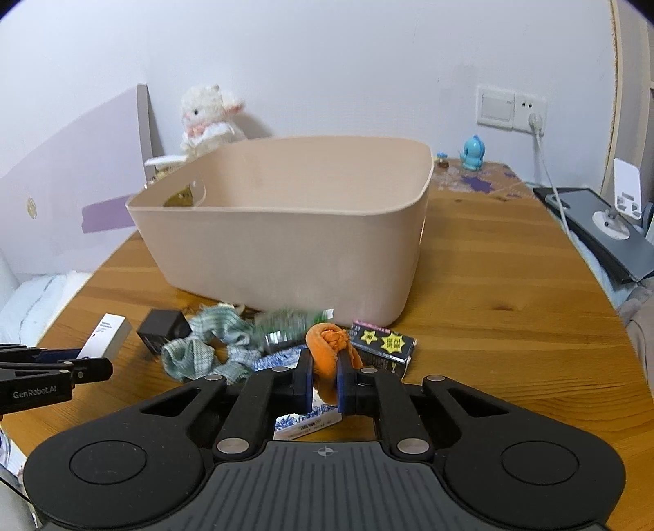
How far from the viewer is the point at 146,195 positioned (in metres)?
0.298

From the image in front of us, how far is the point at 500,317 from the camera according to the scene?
9.88 inches

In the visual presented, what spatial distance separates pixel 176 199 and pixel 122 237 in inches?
23.42

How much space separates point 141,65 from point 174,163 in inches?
15.39

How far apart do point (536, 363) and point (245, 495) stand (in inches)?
10.01

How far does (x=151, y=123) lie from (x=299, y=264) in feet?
2.486

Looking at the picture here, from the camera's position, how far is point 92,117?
57.8 cm

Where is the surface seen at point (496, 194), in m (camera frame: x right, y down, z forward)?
(0.294, -0.160, 0.450)

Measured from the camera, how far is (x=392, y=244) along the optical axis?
0.191m

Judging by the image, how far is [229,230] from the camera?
0.699 feet

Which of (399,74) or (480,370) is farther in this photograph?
(399,74)

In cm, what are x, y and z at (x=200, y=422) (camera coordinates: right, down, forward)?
(-3.1, 3.4, 6.6)

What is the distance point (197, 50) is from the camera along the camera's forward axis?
50.7 centimetres

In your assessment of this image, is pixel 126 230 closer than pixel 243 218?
No

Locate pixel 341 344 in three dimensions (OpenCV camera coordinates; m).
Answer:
(0.007, 0.026, 0.136)

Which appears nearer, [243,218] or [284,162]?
[243,218]

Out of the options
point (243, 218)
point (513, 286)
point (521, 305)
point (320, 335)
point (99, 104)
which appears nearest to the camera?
point (320, 335)

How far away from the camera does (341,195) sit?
1.257 ft

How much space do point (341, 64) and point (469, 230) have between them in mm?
444

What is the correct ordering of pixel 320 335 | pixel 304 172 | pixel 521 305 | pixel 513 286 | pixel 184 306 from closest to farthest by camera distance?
pixel 320 335
pixel 521 305
pixel 513 286
pixel 184 306
pixel 304 172

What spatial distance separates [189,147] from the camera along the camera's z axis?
0.558m

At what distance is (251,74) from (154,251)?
51.1cm

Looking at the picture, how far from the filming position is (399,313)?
0.253 metres
